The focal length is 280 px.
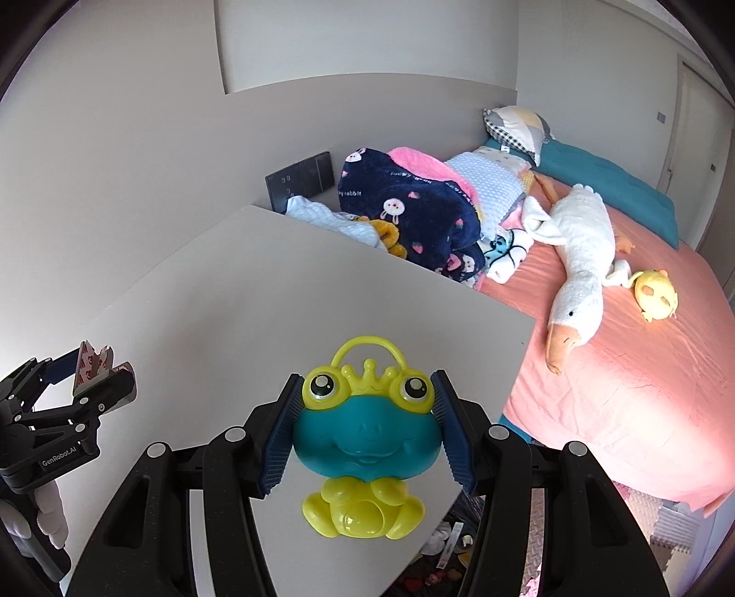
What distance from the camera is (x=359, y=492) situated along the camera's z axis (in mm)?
83

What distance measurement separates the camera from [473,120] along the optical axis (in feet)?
3.64

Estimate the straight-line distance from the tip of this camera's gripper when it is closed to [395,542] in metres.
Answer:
0.12

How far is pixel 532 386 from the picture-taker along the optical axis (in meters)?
0.64

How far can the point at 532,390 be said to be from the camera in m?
0.65

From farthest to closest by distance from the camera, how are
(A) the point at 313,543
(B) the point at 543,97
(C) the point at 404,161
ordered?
(B) the point at 543,97 > (C) the point at 404,161 > (A) the point at 313,543

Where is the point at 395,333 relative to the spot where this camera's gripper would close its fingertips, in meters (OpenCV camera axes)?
(0.024, -0.014, 0.128)

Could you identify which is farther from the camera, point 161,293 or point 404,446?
point 161,293

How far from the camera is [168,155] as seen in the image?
0.963 feet

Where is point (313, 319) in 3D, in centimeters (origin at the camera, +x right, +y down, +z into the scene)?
(-5.3, 1.1, 27.3)

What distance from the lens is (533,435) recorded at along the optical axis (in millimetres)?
748

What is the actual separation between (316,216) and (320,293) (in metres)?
0.28

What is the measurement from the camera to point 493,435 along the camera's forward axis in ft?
0.23

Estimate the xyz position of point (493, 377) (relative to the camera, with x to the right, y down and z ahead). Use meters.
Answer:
(0.108, 0.059, 0.220)

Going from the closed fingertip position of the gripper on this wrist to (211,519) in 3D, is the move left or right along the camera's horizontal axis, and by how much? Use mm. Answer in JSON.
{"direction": "left", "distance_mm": 35}

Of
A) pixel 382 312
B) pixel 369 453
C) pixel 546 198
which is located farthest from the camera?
pixel 546 198

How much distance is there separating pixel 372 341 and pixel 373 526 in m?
0.09

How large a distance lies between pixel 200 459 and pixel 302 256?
30.0cm

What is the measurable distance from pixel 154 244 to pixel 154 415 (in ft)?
0.92

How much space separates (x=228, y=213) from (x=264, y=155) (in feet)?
0.41

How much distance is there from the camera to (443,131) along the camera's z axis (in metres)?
0.92

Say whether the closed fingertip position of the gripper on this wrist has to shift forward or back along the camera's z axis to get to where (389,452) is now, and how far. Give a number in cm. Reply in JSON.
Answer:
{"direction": "back", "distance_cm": 4.5}

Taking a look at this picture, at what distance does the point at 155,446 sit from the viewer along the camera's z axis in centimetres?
6.0

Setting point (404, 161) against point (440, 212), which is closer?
point (440, 212)

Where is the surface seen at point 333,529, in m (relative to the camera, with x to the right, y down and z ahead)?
(-0.013, 0.082, 0.081)

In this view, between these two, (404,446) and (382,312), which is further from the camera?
(382,312)

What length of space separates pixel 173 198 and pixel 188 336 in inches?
9.39
